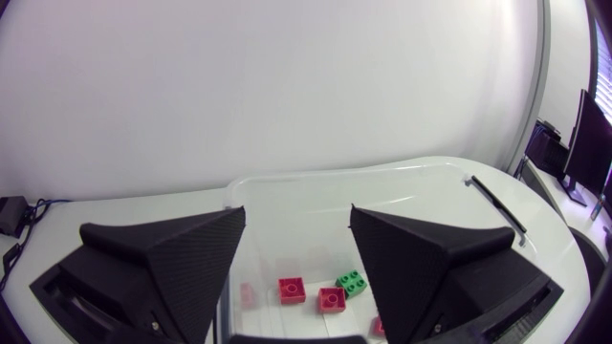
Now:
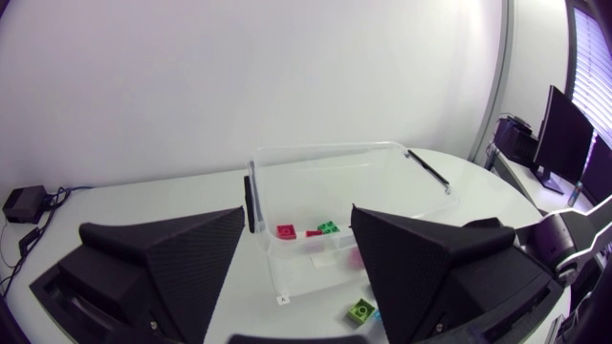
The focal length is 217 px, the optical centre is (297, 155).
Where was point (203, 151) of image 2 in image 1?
[189, 163]
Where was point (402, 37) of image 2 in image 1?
[438, 23]
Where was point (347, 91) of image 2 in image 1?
[376, 86]
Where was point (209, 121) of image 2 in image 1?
[195, 126]
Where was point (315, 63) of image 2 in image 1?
[335, 48]
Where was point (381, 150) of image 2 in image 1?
[434, 175]
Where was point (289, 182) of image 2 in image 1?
[296, 228]
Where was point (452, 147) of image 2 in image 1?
[481, 153]
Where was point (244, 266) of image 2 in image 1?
hidden
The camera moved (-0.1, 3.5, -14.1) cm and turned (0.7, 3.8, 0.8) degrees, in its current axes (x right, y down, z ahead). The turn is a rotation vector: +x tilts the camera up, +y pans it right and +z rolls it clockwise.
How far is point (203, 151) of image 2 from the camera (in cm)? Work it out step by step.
Same point in image 1: (189, 163)
Lens distortion: too large to triangulate
Depth ≈ 52.6 cm
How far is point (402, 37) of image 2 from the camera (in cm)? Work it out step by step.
Same point in image 1: (438, 23)
Lens distortion: too large to triangulate
Depth ≈ 57.4 cm
